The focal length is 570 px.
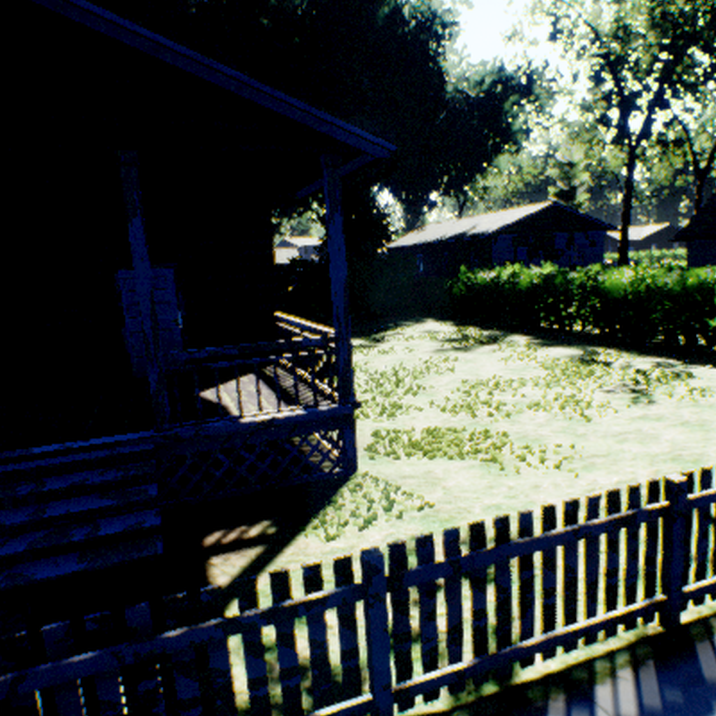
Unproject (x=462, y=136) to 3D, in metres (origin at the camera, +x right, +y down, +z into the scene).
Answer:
(7.98, -16.49, 43.28)

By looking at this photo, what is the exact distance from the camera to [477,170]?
46.3 metres

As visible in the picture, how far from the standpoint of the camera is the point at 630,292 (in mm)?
18057

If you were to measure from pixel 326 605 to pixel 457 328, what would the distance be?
2188cm

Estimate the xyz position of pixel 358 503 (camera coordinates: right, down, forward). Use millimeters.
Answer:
(29, 1891, 7303)

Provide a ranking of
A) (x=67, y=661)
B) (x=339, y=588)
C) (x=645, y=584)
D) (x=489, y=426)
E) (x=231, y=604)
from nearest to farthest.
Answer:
(x=67, y=661)
(x=339, y=588)
(x=645, y=584)
(x=231, y=604)
(x=489, y=426)

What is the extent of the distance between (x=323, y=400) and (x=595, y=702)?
19.5ft

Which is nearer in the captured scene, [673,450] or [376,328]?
[673,450]

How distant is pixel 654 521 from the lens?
4301 millimetres

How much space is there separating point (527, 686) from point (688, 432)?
6969 millimetres

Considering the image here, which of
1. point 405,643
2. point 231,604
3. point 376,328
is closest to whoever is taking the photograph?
point 405,643

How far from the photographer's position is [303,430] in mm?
8166

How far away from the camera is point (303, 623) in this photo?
16.2 feet

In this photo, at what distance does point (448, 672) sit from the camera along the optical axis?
3.80 meters

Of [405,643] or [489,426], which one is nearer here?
[405,643]

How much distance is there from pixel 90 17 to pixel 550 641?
23.9 feet

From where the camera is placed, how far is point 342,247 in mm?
7909

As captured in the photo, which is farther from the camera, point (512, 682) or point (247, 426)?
point (247, 426)

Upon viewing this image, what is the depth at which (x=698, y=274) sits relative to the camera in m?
15.6

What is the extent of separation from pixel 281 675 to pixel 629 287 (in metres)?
18.3

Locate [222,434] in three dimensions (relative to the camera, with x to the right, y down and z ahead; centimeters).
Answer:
(-180, 104, 777)

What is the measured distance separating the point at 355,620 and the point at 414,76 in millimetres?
39922

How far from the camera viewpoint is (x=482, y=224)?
45954mm
